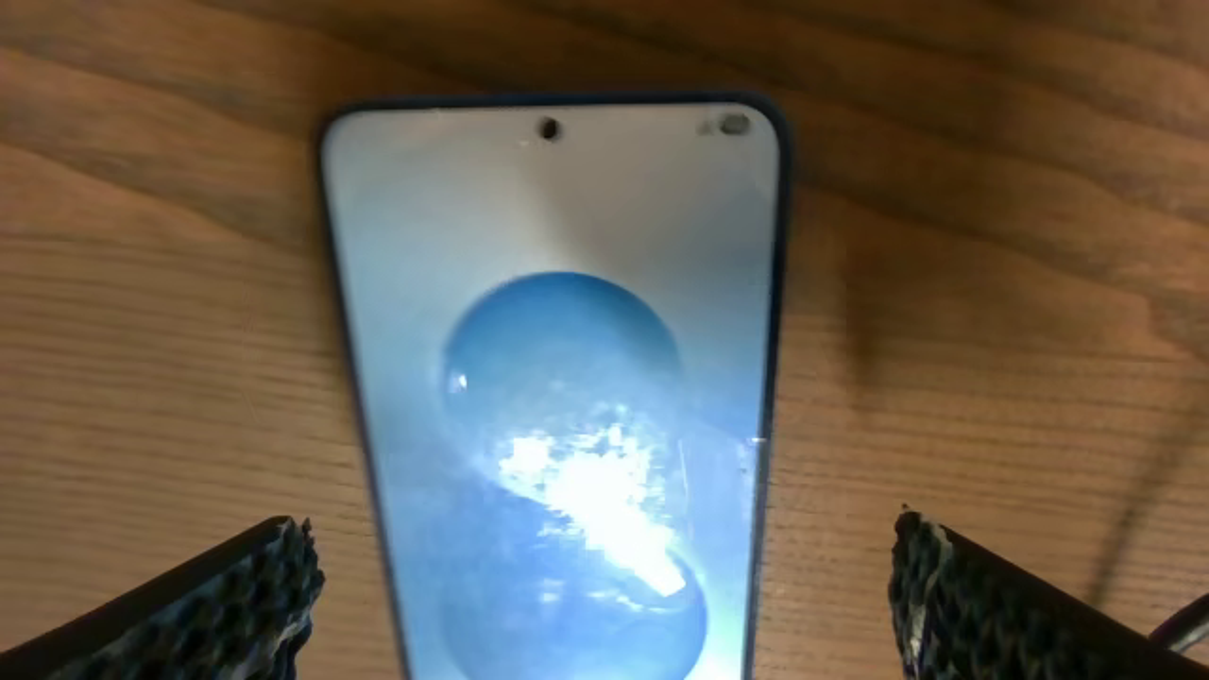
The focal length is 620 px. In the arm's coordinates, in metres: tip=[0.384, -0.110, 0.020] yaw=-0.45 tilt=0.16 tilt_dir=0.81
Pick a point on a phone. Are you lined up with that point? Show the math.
Phone: pixel (558, 359)
Spot straight below the gripper: (598, 475)
Gap right in the image ≈ -0.007 m
Gap up in the image ≈ 0.024 m
Image right, in the arm's axes = (cos(yaw), sin(yaw)) = (cos(-0.45), sin(-0.45)) = (0.900, -0.435)
Image up, in the arm's axes = (-sin(yaw), cos(yaw)) = (0.435, 0.900)
Move = gap right × image right + gap up × image up = -0.007 × (0.900, -0.435) + 0.024 × (0.435, 0.900) = (0.004, 0.025) m
New position = tip + move = (0.384, -0.110) + (0.004, 0.025) = (0.388, -0.085) m
Length of the move = √(0.004² + 0.025²) = 0.025 m
Lined up (within 0.02 m)? 0.025 ≥ 0.02, so no
